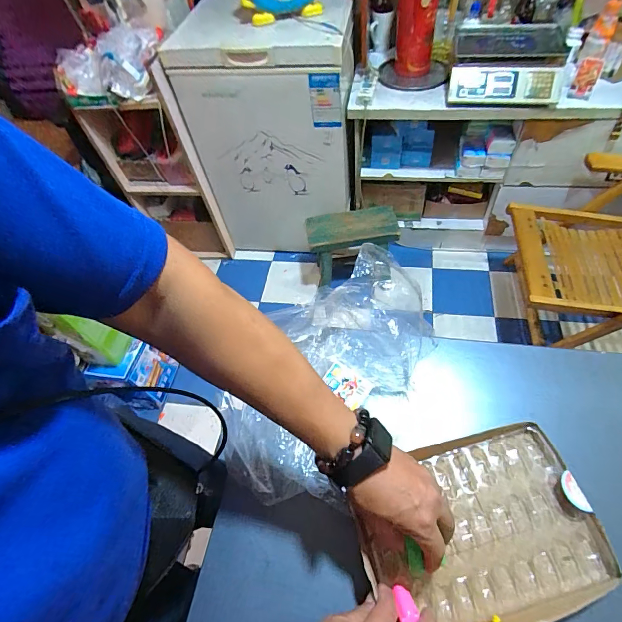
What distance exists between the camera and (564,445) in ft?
1.579

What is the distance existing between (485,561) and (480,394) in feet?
0.701

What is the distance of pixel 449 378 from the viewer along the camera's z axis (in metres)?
0.523

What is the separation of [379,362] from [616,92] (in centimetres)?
130.5

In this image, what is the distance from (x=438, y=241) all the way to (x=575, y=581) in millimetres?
1459

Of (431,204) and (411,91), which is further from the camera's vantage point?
(431,204)

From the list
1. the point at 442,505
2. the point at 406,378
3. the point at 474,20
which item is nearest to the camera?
the point at 442,505

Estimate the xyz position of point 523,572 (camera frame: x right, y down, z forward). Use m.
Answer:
(0.235, 0.288, 0.371)

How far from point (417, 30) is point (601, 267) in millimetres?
1137

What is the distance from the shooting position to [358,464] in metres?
0.314

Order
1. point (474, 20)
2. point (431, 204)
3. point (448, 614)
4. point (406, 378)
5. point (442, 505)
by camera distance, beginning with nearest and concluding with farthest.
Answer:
point (442, 505) < point (448, 614) < point (406, 378) < point (474, 20) < point (431, 204)

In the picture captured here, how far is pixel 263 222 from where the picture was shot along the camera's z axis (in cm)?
163.5

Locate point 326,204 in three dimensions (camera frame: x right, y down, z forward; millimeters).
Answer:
(72, -422, 1509)

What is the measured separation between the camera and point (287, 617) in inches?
15.08

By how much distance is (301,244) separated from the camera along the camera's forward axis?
168.0cm

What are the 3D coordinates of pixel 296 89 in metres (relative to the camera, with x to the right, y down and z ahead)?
(-0.038, -0.690, 1.206)

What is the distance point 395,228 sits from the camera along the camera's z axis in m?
1.394

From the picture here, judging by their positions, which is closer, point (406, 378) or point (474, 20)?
point (406, 378)

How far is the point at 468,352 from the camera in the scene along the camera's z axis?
533 millimetres

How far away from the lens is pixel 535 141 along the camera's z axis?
1215 mm

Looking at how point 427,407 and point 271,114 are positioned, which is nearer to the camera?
point 427,407

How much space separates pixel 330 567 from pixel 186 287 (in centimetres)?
35.5

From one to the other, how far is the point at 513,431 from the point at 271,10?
139.1 centimetres
